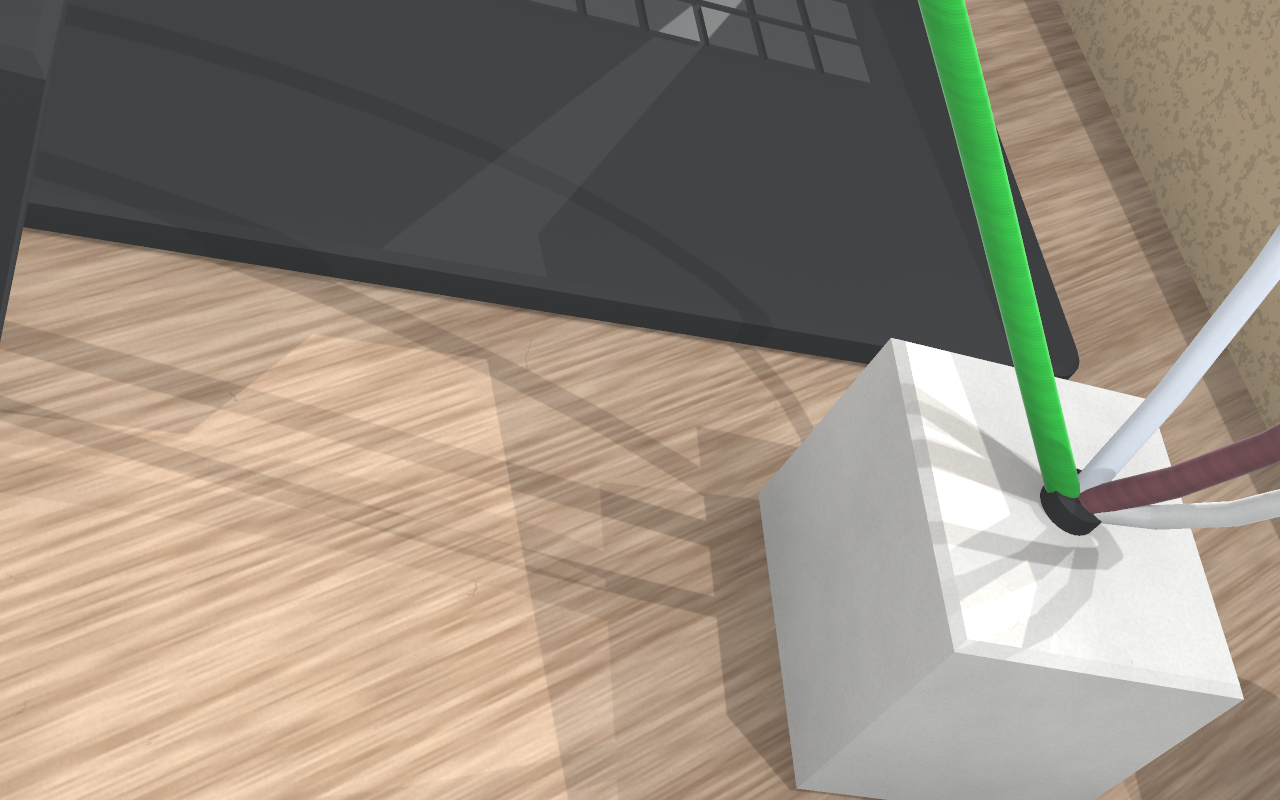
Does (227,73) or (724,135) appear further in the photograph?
(724,135)

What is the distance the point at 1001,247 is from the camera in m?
0.292

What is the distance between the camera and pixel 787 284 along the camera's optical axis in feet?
1.394

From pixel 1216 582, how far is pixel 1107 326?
87 millimetres

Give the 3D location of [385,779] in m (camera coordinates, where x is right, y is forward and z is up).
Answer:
(-0.048, 0.312, -0.072)

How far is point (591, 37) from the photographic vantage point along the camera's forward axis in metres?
0.452

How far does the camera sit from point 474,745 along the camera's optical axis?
1.064 feet

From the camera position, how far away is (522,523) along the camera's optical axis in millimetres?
361

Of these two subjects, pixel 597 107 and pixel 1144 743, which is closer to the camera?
pixel 1144 743

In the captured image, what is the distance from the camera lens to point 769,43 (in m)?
0.483

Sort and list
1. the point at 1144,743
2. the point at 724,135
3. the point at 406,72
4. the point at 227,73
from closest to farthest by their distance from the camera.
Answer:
the point at 1144,743 → the point at 227,73 → the point at 406,72 → the point at 724,135

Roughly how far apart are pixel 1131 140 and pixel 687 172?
0.647 feet

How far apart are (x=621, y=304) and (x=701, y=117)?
0.254 ft

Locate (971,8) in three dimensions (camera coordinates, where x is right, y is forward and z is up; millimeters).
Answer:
(114, 568, 135)

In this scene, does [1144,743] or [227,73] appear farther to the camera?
[227,73]

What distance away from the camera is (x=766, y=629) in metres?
0.371

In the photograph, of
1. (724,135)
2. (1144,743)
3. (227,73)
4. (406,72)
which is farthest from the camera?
(724,135)

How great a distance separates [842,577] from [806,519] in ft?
0.077

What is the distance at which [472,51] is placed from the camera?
428 mm

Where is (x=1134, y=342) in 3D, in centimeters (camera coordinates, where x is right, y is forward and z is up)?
(14.8, 49.3, 1.7)

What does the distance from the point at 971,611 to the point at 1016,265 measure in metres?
0.065

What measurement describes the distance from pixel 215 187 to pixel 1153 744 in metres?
0.234

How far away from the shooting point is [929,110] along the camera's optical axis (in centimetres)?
49.9
